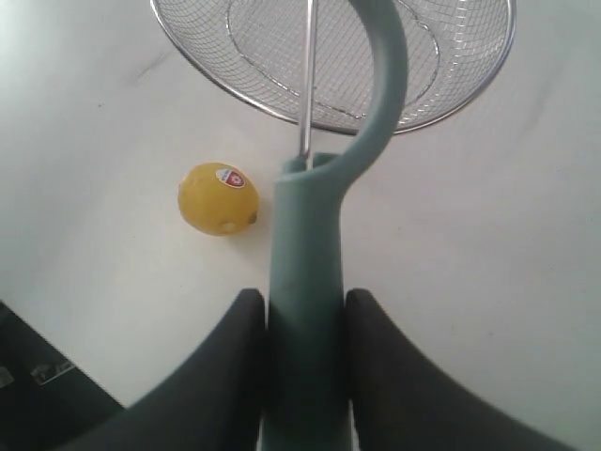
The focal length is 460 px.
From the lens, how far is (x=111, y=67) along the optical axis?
464 mm

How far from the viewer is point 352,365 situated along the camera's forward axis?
0.08 meters

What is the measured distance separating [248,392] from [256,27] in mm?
419

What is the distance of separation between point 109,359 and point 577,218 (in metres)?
0.38

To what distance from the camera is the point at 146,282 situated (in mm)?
390

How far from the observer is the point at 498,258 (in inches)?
13.63

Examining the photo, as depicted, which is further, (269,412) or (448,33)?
(448,33)

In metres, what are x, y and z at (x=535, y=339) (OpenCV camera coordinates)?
(0.165, 0.093, 0.326)

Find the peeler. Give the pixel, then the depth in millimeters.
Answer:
(309, 283), 109 millimeters

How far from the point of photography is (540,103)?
1.231 ft

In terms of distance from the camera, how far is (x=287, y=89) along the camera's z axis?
414mm

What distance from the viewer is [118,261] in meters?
0.40

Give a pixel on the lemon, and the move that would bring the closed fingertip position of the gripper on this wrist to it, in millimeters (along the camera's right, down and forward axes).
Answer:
(218,197), offset (-58, -38, 215)

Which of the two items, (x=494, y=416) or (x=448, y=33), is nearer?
(x=494, y=416)

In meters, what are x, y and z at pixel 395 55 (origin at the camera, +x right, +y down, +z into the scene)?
(0.026, -0.041, 0.127)

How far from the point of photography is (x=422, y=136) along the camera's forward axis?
15.15 inches

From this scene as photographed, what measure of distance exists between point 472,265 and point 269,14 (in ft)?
0.96

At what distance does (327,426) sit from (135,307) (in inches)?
13.98
